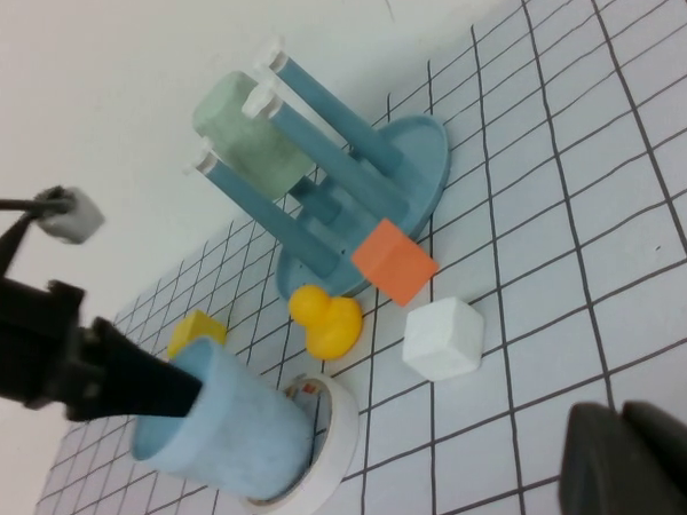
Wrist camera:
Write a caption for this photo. A robot gripper reaches toward a cup on a grid-lined table with a rack, a toy duck and blocks.
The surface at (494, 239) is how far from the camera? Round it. Approx. 38 centimeters
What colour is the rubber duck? Yellow-orange
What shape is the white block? The white block is roughly a cube.
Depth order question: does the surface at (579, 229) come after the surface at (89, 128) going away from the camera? No
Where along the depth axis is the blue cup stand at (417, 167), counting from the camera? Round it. Approx. 47 centimeters
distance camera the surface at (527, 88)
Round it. Approx. 43 centimeters
